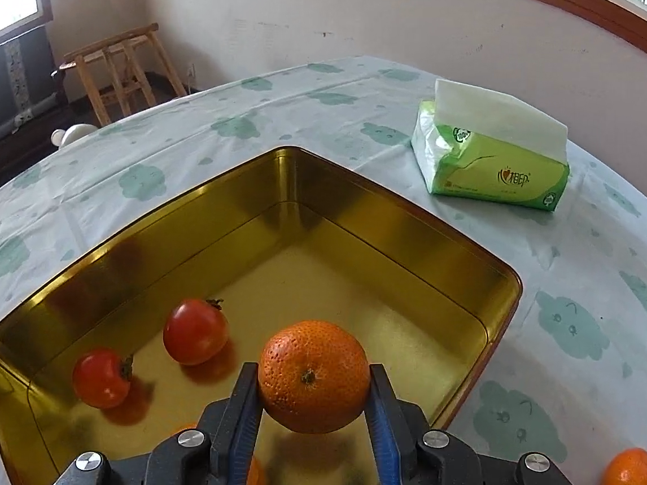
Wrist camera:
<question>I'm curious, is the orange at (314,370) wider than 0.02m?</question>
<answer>Yes.</answer>
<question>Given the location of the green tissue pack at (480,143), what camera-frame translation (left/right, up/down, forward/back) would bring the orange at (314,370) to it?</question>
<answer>0.13m right, then 0.14m up, then 0.13m forward.</answer>
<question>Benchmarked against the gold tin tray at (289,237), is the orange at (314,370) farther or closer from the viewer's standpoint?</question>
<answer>Closer.</answer>
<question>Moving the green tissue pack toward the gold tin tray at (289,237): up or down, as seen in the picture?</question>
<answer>Down.</answer>
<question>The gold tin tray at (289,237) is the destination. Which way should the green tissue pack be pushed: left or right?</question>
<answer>Left.</answer>
